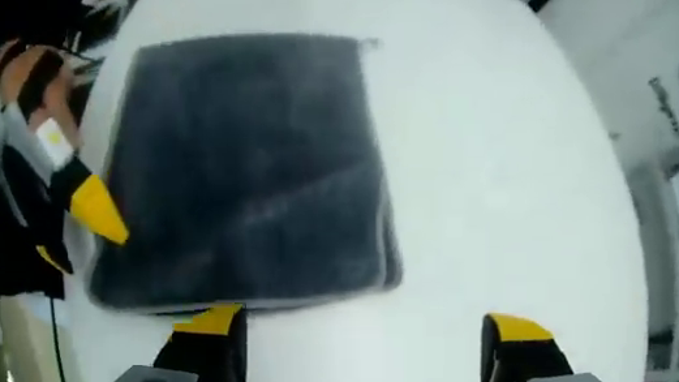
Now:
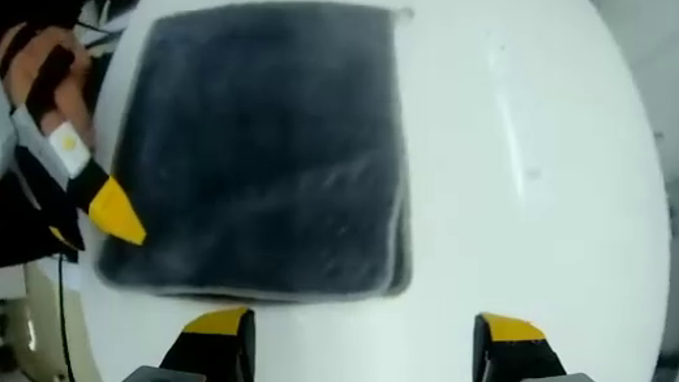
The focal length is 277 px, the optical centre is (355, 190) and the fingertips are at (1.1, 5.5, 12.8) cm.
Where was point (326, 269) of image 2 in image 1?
[321, 272]
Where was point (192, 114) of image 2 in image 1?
[180, 137]
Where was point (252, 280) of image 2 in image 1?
[248, 291]
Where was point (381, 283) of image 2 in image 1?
[374, 282]
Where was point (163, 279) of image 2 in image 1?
[157, 298]
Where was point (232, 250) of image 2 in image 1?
[228, 265]
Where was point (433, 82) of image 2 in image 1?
[402, 102]
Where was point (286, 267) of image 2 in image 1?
[282, 275]
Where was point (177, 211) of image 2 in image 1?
[171, 231]
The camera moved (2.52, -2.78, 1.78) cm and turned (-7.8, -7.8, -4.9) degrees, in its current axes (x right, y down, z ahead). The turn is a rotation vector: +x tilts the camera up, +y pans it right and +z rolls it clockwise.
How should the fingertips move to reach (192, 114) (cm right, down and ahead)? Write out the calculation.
Same point in image 1: (180, 137)
Lens distortion: noticeable, but triangulation still works here
With the camera's turn undone = (180, 137) rotated by (7.8, 7.8, 4.9) degrees = (230, 89)
Parallax in x = 230 − 192 = 38 px
Pixels from centre = 230 − 355 = -125 px
Depth = (focal length × move right − pixels from centre × move ahead) ÷ parallax = (277 × 2.52 − (-125) × 1.78) ÷ 38 = (698.04 − (-222.5)) ÷ 38 = 920.54 ÷ 38 = 24.2 cm
Right of the camera ≈ -16.9 cm
Down from the camera ≈ -7.9 cm
From the fingertips = (right, down, depth) − fingertips = (-16.9, -7.9, 24.2) − (1.1, 5.5, 12.8) = (-18.0, -13.4, 11.4) cm
Would the fingertips close on that exact spot? no
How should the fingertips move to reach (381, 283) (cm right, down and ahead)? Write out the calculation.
Same point in image 1: (374, 282)
Lens distortion: small
With the camera's turn undone = (374, 282) rotated by (7.8, 7.8, 4.9) degrees = (405, 246)
Parallax in y = 246 − 283 = -37 px
Pixels from centre = 246 − 190 = 56 px
Depth = (focal length × move down − pixels from centre × move ahead) ÷ parallax = (277 × (-2.78) − 56 × 1.78) ÷ (-37) = (-770.06 − 99.68) ÷ (-37) = -869.74 ÷ (-37) = 23.5 cm
Right of the camera ≈ 2.3 cm
Down from the camera ≈ 8.3 cm
From the fingertips = (right, down, depth) − fingertips = (2.3, 8.3, 23.5) − (1.1, 5.5, 12.8) = (1.2, 2.8, 10.7) cm
Would the fingertips close on that exact spot? no
